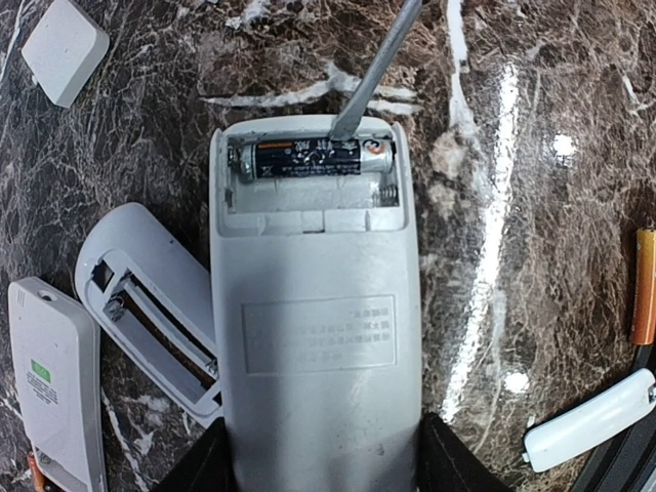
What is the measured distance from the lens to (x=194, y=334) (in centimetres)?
10.2

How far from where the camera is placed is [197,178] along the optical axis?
0.377 ft

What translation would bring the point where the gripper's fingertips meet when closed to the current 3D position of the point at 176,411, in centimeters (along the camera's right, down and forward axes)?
(-6.3, 1.5, 3.7)

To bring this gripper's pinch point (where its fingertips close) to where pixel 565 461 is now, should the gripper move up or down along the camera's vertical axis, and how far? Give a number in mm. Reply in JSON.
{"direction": "down", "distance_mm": 38}

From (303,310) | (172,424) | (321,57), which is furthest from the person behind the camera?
(172,424)

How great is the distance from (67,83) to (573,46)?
7.76 inches

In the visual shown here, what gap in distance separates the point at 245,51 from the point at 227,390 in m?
0.11

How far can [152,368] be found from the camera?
10.6 centimetres

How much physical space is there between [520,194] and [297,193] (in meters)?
0.07

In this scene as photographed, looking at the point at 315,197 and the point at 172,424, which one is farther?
the point at 172,424

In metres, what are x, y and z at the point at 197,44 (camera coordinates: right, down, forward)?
(-0.045, -0.074, 0.109)

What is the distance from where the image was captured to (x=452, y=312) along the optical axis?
0.351 feet

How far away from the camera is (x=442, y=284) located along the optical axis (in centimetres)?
10.7

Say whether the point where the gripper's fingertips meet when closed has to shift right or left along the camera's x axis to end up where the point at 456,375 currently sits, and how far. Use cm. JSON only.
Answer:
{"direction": "right", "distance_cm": 4.5}

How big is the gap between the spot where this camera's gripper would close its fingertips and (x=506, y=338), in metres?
0.07

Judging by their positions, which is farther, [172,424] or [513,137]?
[172,424]

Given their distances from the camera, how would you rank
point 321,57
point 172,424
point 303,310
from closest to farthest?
1. point 303,310
2. point 321,57
3. point 172,424

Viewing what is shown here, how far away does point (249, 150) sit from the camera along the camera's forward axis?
9.2cm

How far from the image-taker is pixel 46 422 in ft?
0.41

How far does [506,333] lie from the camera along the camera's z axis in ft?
0.34

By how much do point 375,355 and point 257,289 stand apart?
3.3 centimetres

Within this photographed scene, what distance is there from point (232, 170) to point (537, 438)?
144 millimetres

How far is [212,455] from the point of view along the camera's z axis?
0.236 ft

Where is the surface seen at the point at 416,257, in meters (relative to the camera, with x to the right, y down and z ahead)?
(0.025, 0.003, 0.088)

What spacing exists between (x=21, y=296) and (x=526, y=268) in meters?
0.20

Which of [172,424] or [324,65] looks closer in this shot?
[324,65]

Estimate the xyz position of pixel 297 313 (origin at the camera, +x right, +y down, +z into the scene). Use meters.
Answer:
(-0.005, 0.016, 0.083)
